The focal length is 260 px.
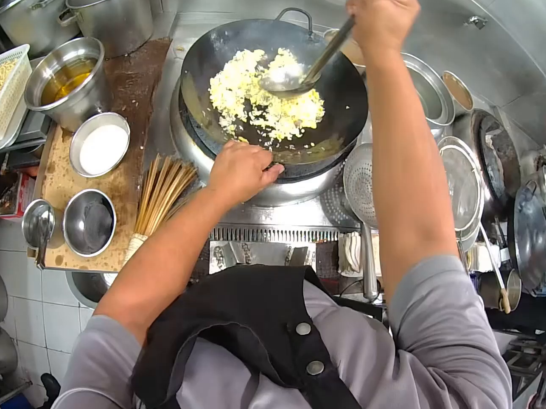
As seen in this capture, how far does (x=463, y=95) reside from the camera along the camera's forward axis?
0.841 meters

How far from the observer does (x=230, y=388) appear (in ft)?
0.573

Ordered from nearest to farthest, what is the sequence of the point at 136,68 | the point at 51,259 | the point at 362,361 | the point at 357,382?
the point at 357,382 < the point at 362,361 < the point at 51,259 < the point at 136,68

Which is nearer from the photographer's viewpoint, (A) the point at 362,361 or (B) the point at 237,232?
(A) the point at 362,361

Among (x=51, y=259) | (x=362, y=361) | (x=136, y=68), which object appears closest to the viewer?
(x=362, y=361)

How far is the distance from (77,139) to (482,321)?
0.804 metres

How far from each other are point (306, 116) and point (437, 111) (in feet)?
1.990

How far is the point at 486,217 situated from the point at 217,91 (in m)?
1.092

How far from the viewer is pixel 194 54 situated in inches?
20.08

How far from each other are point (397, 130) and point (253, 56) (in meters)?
0.519

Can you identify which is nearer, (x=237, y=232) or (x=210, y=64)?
(x=210, y=64)

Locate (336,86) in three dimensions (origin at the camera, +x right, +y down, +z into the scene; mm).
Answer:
(171, -319, 634)

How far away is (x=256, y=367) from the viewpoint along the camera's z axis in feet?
0.655

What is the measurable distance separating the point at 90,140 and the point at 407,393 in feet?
2.430

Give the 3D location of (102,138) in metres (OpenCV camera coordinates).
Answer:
(-0.409, -0.172, 0.524)

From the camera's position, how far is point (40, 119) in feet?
1.549

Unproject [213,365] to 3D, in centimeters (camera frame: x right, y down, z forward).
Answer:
(-5.2, 14.1, 19.5)

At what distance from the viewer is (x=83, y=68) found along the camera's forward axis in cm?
50.5

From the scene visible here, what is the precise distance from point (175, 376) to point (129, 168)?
553 mm

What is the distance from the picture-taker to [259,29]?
1.914 ft

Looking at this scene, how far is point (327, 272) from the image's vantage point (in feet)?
2.044

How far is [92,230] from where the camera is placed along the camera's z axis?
480 mm

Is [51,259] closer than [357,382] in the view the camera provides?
No
